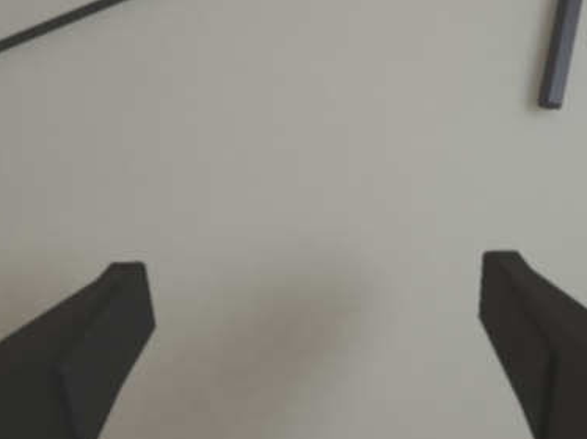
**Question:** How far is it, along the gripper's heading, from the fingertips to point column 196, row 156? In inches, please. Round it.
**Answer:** ~2 in

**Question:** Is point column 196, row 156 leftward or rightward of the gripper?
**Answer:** left

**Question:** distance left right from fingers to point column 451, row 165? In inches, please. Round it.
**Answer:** right: 2 in

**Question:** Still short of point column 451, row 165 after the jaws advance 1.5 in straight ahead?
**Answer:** yes

